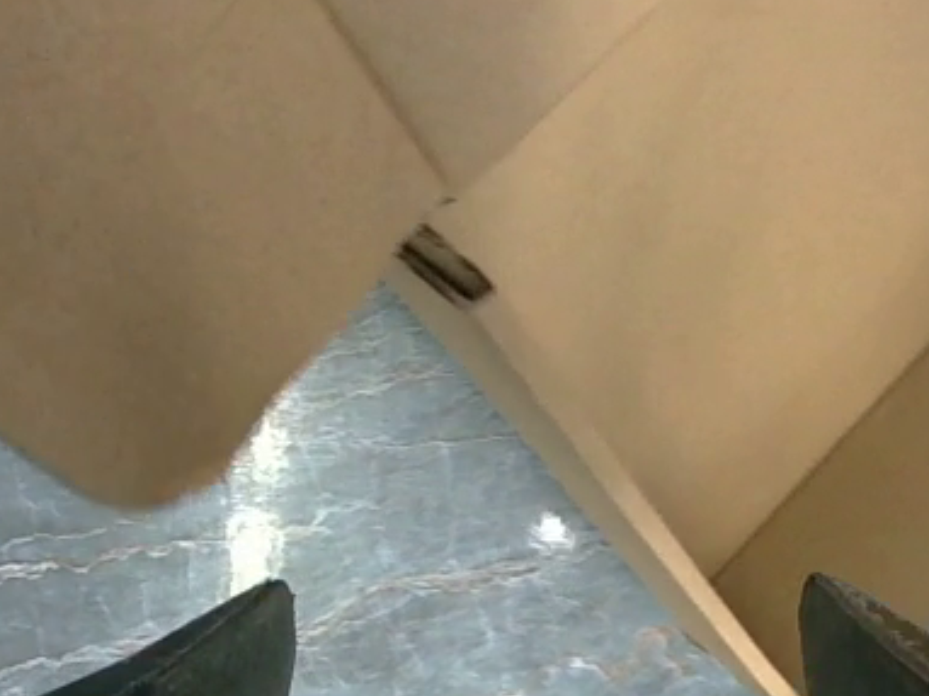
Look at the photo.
The left-right offset of the box @ x=774, y=168 with respect to the end effector is 2.3 in right.
In camera coordinates, the box @ x=774, y=168 has a depth of 9.6 in.
